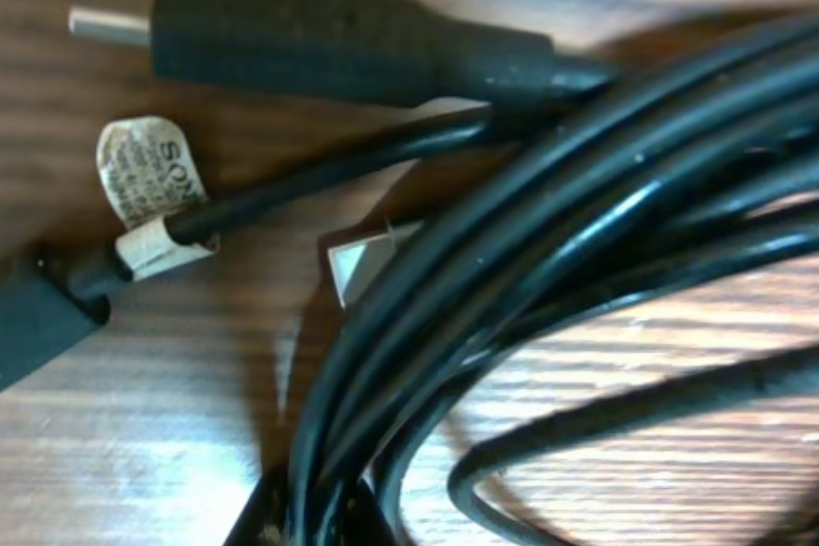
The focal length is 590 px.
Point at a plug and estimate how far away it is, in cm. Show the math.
Position in the image: (246, 30)
Edge pixels: (74, 7), (609, 77)
Size in pixels = sqrt((609 - 74)**2 + (77 - 7)**2) = 540 px
Physical size ~ 5.1 cm
Distance from the camera = focal length * physical size / size in pixels = 590 * 5.1 / 540 = 5.6 cm
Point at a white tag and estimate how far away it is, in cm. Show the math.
Position in the image: (150, 177)
Edge pixels: (129, 120), (163, 213)
Size in pixels = sqrt((163 - 129)**2 + (213 - 120)**2) = 99 px
Physical size ~ 1.0 cm
Distance from the camera = focal length * physical size / size in pixels = 590 * 1.0 / 99 = 6.0 cm
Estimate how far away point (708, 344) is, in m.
0.08
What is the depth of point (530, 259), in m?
0.06
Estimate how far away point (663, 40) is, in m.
0.06
